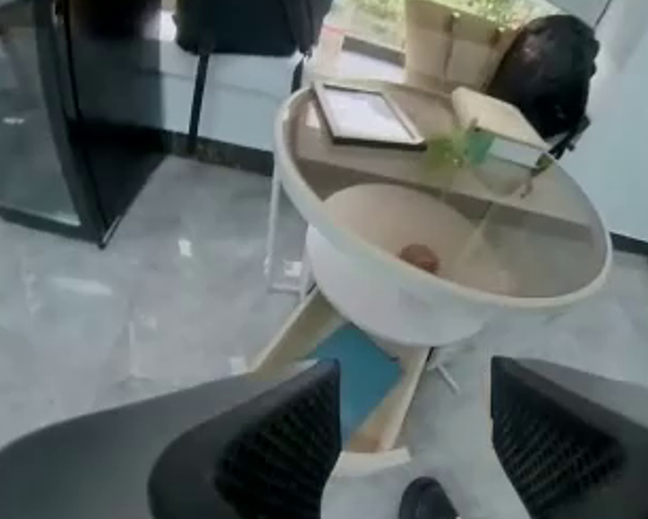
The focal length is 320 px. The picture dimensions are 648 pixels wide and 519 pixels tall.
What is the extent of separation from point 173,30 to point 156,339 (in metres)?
0.82

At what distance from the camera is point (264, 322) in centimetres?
78.5

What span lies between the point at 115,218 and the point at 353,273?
699 mm

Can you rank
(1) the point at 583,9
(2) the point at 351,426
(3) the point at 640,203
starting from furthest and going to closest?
(3) the point at 640,203 → (1) the point at 583,9 → (2) the point at 351,426

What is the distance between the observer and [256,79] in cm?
86.5

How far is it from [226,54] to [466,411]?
3.553 ft

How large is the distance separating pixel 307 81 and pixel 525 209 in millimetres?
690

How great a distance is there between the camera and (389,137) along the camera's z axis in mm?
472

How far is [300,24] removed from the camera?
758mm

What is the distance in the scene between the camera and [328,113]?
0.48 m

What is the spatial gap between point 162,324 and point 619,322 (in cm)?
147.1

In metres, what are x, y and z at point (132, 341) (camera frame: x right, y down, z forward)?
(-0.421, 0.183, 0.702)

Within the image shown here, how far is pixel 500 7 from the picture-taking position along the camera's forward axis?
80.1 centimetres

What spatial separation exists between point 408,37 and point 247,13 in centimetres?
46.4

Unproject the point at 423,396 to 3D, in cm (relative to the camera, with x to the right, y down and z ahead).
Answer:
(20.9, 31.5, 68.7)

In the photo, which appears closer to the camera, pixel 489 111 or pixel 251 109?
pixel 489 111

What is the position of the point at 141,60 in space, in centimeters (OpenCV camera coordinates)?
(-52.6, -50.4, 76.4)

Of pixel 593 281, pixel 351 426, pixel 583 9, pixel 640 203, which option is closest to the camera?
pixel 593 281

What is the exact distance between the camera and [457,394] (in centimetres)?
69.8

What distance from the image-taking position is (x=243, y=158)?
1.08 metres

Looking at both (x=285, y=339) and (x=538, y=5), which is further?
(x=538, y=5)

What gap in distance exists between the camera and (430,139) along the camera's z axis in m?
0.48
